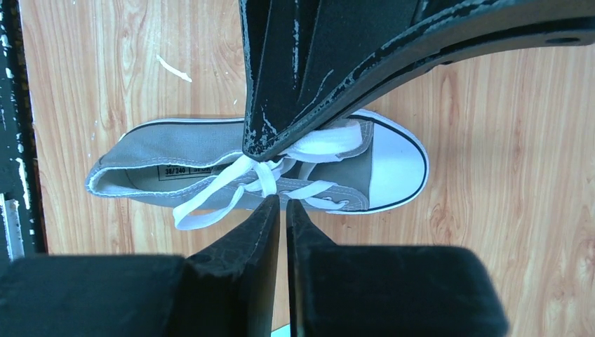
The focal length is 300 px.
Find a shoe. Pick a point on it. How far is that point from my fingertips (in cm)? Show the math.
Where the fingertips would meet: pixel (282, 203), depth: about 14.9 cm
Shoe: pixel (352, 168), depth: about 23.4 cm
Ahead = object depth - fingertip depth = 23.4 - 14.9 = 8.5 cm
Right of the fingertips: about 5.1 cm
Down from the fingertips: about -1.6 cm
Straight-line distance = sqrt(ahead^2 + right^2 + down^2) = sqrt(8.5^2 + 5.1^2 + (-1.6)^2) = 10.0 cm
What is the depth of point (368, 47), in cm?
8.4
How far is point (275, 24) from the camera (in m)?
0.105
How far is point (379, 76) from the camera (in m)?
0.092
